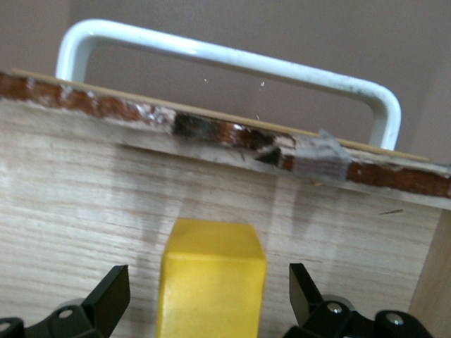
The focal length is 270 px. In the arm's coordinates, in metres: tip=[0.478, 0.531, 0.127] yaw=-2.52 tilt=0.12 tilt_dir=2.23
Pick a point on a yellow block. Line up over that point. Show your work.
Yellow block: at (213, 264)
Going straight down, the gripper lands at: (209, 269)
Offset right in the picture ≈ 0.005 m
Offset up in the picture ≈ 0.026 m
Picture right, in the arm's axes = (cos(yaw), sin(yaw)) = (cos(-2.52), sin(-2.52)) = (-0.813, -0.582)
Picture up, in the arm's axes = (-sin(yaw), cos(yaw)) = (0.582, -0.813)
Move = offset right × picture right + offset up × picture up = 0.005 × (-0.813, -0.582) + 0.026 × (0.582, -0.813) = (0.011, -0.024) m
New position = tip + move = (0.478, 0.531) + (0.011, -0.024) = (0.489, 0.507) m
Distance to move = √(0.011² + (-0.024)²) = 0.026 m
Lined up before moving (within 0.02 m)? 0.026 ≥ 0.02, so no
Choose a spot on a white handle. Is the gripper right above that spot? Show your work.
White handle: at (87, 34)
Going straight down, the gripper lands at: (209, 269)
Offset right in the picture ≈ -0.050 m
Offset up in the picture ≈ 0.128 m
Picture right, in the arm's axes = (cos(yaw), sin(yaw)) = (cos(-2.52), sin(-2.52)) = (-0.813, -0.582)
Picture up, in the arm's axes = (-sin(yaw), cos(yaw)) = (0.582, -0.813)
Move = offset right × picture right + offset up × picture up = -0.050 × (-0.813, -0.582) + 0.128 × (0.582, -0.813) = (0.115, -0.075) m
New position = tip + move = (0.478, 0.531) + (0.115, -0.075) = (0.593, 0.456) m
Distance to move = √(0.115² + (-0.075)²) = 0.137 m
Lined up (within 0.02 m)? 0.137 ≥ 0.02, so no
